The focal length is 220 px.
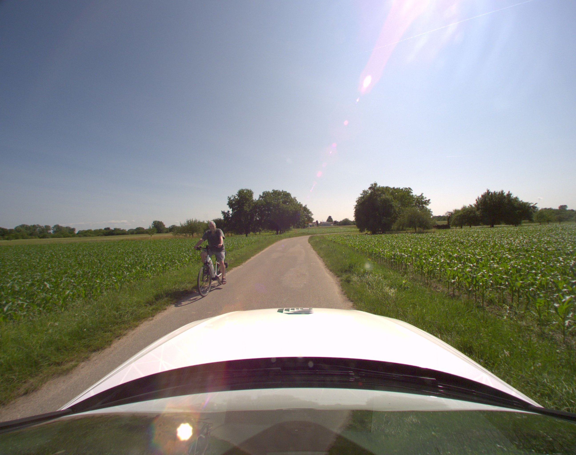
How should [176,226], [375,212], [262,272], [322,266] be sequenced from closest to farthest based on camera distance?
[262,272]
[322,266]
[375,212]
[176,226]

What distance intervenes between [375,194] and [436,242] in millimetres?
27220

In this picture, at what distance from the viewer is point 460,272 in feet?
16.5

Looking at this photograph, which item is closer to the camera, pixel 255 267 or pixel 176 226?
pixel 255 267

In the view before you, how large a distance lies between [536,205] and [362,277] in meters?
73.1

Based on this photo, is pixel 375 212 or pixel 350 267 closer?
pixel 350 267

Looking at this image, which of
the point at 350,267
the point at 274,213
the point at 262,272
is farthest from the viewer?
the point at 274,213

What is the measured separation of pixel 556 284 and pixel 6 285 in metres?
18.1

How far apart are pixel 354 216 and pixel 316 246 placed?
30091 mm

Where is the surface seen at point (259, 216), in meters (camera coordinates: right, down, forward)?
(-8.70, -2.51, 57.33)

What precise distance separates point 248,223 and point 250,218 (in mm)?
2164

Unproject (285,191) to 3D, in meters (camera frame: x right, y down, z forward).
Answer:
(-1.74, -9.65, 61.24)

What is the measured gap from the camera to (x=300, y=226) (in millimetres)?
66961

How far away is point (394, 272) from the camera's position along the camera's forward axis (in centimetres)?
643

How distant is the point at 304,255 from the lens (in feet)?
38.5

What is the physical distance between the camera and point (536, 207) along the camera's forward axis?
51.4 m

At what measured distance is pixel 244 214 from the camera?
5772 cm

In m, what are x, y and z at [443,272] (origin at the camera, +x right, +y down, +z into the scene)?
(3.90, 1.18, 5.54)

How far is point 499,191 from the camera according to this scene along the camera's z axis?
51.6 m

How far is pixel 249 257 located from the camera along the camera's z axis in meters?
11.5

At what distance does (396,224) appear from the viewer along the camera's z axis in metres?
37.7

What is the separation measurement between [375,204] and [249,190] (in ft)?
119

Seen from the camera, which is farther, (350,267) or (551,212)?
(551,212)
